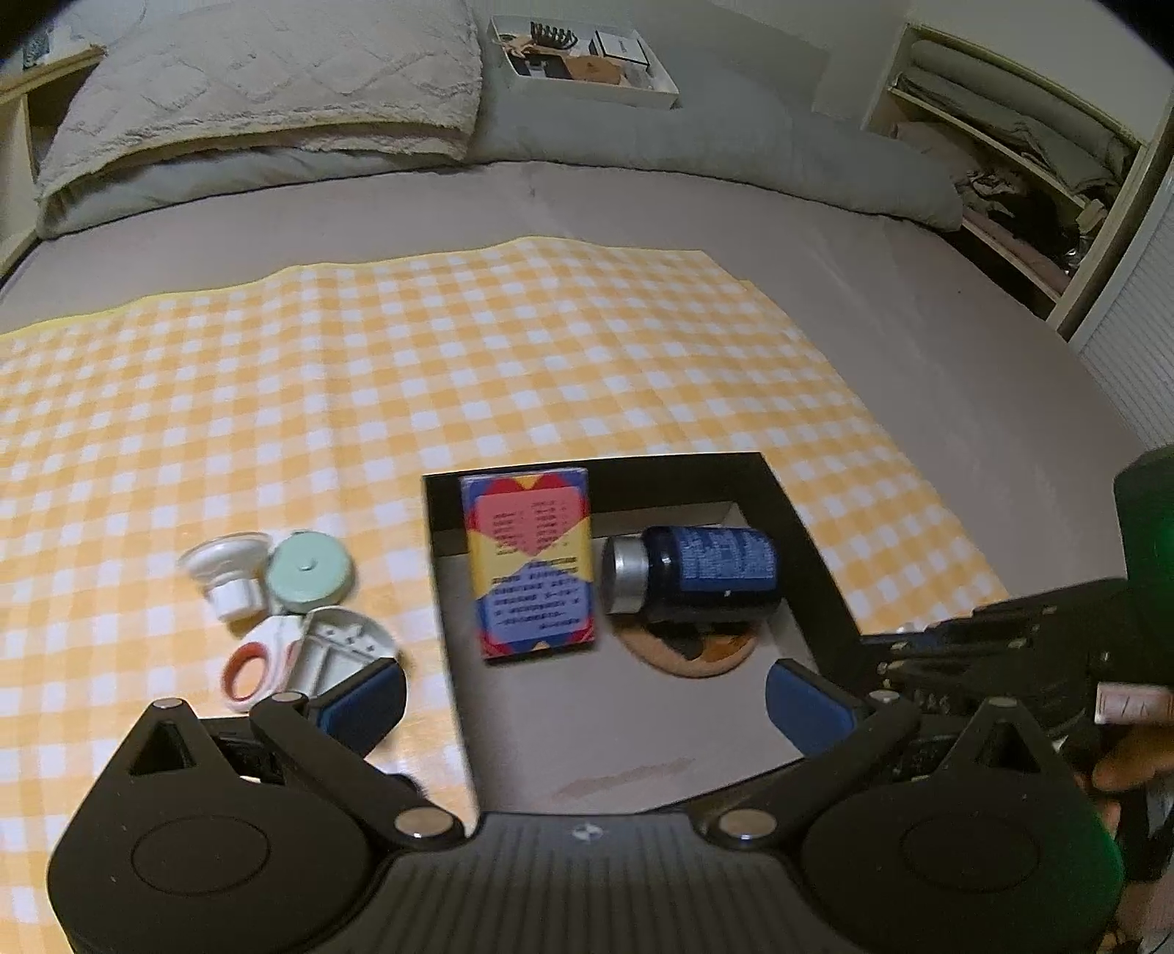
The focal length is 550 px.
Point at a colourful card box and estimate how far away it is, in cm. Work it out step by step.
Position in the image: (530, 566)
Edges: (522, 476), (542, 653)
Apparent size = √((542 - 522)² + (653 - 476)²) = 178 px
Real size ≈ 9.0 cm
Distance = focal length × real size / apparent size = 550 × 9.0 / 178 = 27.8 cm
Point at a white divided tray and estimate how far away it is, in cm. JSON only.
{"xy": [334, 649], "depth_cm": 24.5}
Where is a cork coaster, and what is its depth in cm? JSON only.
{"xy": [690, 653], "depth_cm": 29.3}
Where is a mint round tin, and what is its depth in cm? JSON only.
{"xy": [310, 572], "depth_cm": 27.3}
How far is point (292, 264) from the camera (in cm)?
47.9
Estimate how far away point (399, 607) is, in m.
0.29
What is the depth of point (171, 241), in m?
0.47
